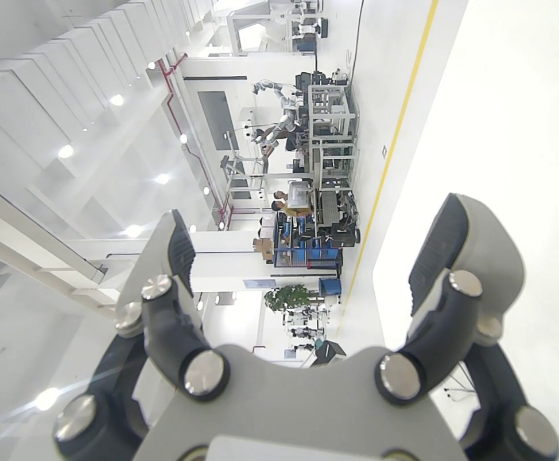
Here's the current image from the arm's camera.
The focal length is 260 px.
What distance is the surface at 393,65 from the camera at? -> 227.3 cm.
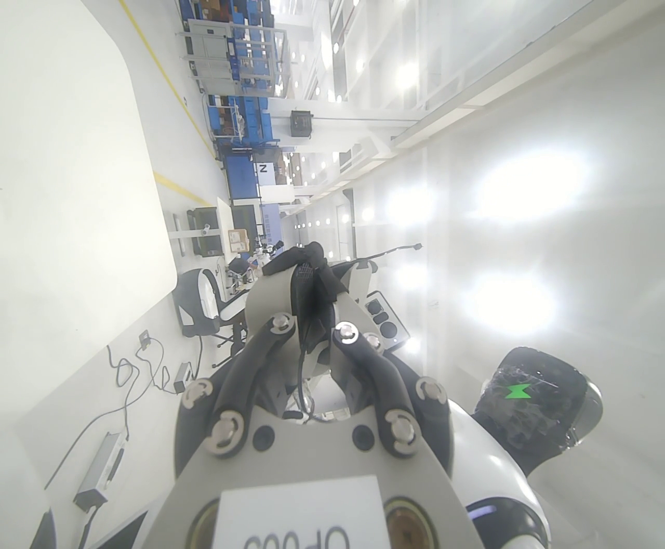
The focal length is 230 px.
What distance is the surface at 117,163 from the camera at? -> 48.0 cm.
